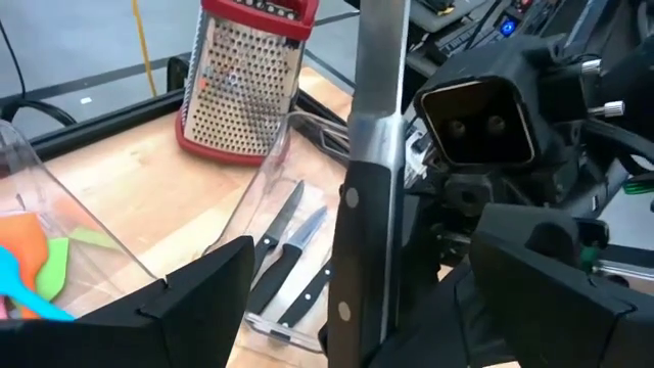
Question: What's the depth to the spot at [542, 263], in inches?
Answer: ~3.1 in

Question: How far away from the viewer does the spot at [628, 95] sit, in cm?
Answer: ~15.1 cm

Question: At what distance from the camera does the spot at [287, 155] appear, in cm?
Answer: ~49.2 cm

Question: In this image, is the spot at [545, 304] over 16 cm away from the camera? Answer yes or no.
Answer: no

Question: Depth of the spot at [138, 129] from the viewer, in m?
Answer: ~0.434 m

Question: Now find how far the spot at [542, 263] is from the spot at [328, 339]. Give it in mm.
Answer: ~70 mm

